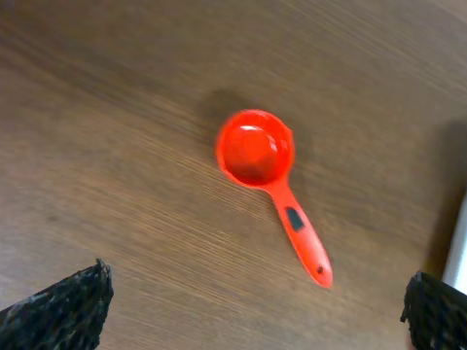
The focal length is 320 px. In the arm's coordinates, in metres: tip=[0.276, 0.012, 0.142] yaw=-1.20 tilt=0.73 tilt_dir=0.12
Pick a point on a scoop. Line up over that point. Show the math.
Scoop: at (256, 142)
Going straight down, the gripper lands at: (217, 267)
Gap right in the image ≈ 0.025 m
Gap up in the image ≈ 0.098 m
Image right, in the arm's axes = (cos(yaw), sin(yaw)) = (cos(-1.20), sin(-1.20)) = (0.362, -0.932)
Image up, in the arm's axes = (-sin(yaw), cos(yaw)) = (0.932, 0.362)
Move = gap right · image right + gap up · image up = 0.025 · (0.362, -0.932) + 0.098 · (0.932, 0.362) = (0.100, 0.012) m
Goal = tip + move = (0.276, 0.012) + (0.100, 0.012) = (0.376, 0.024) m
Distance to move = √(0.100² + 0.012²) = 0.101 m
Already lined up (within 0.02 m)? 0.101 ≥ 0.02, so no
